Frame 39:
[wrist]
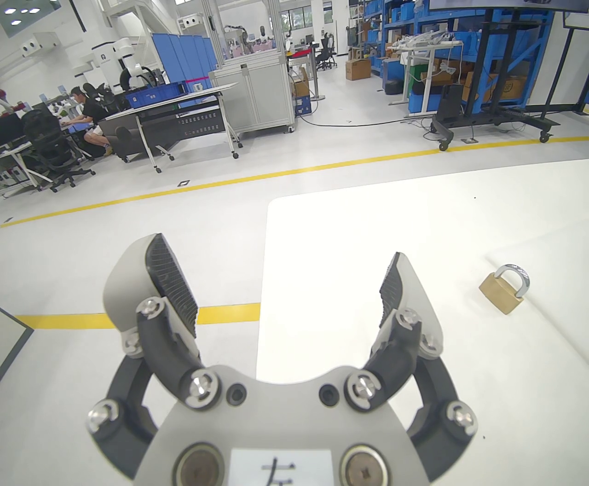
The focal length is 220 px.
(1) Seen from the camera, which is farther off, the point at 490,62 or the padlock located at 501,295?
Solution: the point at 490,62
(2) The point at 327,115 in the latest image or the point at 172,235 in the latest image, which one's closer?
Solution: the point at 172,235 in the latest image
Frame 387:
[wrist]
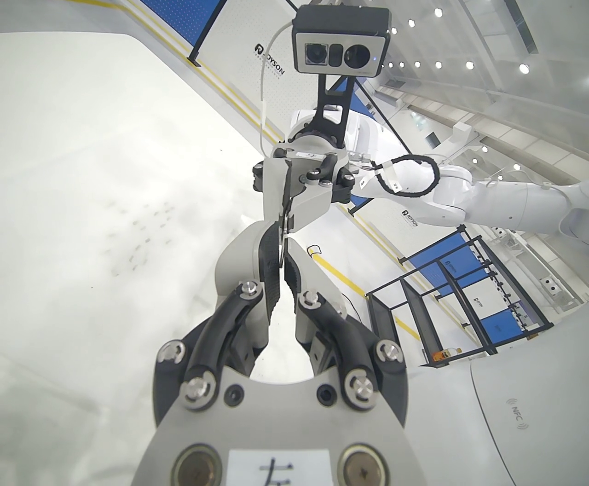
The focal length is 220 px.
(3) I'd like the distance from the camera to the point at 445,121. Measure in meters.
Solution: 5.01m
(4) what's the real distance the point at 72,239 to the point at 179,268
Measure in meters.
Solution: 0.10m
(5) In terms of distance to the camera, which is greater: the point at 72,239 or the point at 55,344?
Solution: the point at 72,239
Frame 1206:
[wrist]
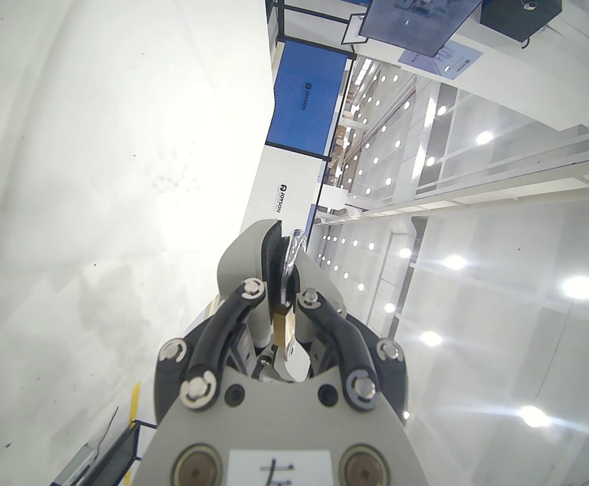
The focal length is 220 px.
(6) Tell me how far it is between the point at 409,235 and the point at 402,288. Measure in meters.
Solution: 2.11m
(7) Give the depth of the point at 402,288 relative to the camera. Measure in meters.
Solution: 8.39m
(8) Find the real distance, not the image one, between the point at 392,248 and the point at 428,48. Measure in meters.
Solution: 7.86m
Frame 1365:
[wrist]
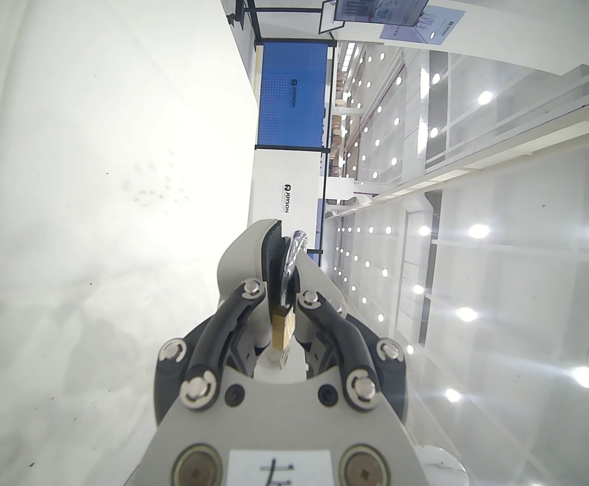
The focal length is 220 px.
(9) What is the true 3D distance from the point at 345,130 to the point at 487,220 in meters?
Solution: 6.49m
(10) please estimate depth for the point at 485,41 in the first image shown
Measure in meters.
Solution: 1.59m
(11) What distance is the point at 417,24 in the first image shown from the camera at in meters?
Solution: 3.01m
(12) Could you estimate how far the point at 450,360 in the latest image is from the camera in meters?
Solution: 6.98m
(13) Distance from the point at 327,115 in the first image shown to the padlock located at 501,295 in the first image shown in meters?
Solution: 3.77m
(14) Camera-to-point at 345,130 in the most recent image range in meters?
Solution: 9.66m
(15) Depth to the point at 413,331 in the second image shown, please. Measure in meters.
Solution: 2.61m
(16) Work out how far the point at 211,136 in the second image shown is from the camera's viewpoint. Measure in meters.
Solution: 0.48m
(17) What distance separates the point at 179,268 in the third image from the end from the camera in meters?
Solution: 0.26m
